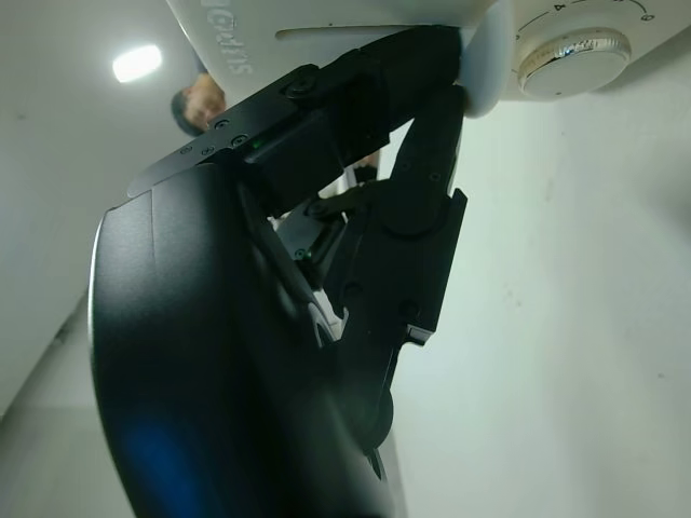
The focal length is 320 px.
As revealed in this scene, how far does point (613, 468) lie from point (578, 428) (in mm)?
13

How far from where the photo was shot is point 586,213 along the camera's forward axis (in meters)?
0.088

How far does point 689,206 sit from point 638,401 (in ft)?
0.172

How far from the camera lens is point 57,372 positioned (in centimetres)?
219.5

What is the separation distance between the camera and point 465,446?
0.181 meters

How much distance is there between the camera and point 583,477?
0.341ft

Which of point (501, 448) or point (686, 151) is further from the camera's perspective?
point (501, 448)

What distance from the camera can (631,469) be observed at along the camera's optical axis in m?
0.087

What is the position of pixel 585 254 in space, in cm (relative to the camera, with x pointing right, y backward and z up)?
(7.0, -9.0, -0.1)

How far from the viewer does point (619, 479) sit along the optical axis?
0.297 feet

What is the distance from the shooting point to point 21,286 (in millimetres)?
2278

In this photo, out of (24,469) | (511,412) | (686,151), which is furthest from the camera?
(24,469)

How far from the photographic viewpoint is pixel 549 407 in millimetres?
114

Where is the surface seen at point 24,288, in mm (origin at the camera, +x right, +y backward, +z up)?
(-2281, -2297, -279)

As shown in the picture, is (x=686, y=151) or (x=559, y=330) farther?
(x=559, y=330)

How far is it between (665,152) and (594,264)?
32 mm

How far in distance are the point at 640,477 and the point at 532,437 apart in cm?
4.3

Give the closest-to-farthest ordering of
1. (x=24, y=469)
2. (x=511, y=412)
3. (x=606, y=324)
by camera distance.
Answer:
(x=606, y=324)
(x=511, y=412)
(x=24, y=469)

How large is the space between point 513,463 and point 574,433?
0.163 ft

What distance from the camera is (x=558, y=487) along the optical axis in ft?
0.381

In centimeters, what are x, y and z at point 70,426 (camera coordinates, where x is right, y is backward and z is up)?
(-158.4, -187.1, -104.9)

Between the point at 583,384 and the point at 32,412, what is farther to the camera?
the point at 32,412
